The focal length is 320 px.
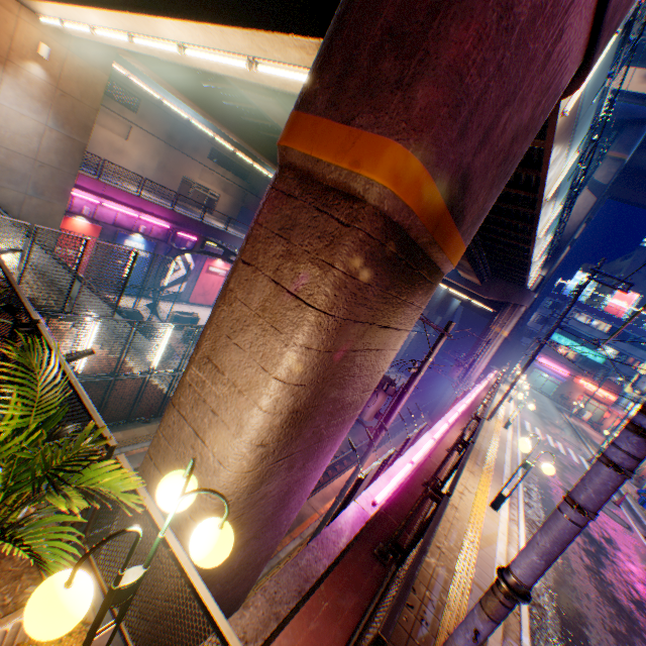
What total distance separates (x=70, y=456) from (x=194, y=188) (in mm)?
49773

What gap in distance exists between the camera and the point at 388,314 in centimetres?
408

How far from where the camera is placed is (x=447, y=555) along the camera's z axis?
21.0 feet

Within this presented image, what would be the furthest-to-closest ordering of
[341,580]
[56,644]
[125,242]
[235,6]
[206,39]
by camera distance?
[125,242] > [206,39] > [235,6] > [341,580] > [56,644]

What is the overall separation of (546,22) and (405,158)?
80.0 inches

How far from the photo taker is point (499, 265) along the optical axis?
26406 mm

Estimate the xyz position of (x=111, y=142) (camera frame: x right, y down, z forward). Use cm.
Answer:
(-2326, -1982, 3553)

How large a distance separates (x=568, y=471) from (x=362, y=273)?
21195 millimetres

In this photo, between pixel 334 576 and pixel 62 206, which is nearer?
pixel 334 576

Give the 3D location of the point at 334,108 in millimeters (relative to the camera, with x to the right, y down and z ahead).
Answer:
(103, -1900, 2861)

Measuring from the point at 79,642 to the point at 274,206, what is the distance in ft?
14.1

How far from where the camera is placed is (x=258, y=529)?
15.7ft

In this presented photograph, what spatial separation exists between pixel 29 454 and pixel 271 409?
180cm

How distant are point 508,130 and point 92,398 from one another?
13.8 metres

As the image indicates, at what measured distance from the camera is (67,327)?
9.62m

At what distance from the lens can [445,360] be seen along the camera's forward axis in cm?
7700

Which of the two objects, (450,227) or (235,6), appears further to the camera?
(235,6)

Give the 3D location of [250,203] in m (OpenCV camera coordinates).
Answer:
(-11.88, -19.68, 53.16)

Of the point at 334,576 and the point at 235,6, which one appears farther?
the point at 235,6

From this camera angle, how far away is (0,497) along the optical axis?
2.38 m

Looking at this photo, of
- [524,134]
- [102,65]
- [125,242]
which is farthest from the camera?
[125,242]

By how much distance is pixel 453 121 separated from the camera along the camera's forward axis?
271 cm

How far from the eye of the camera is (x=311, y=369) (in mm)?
3307
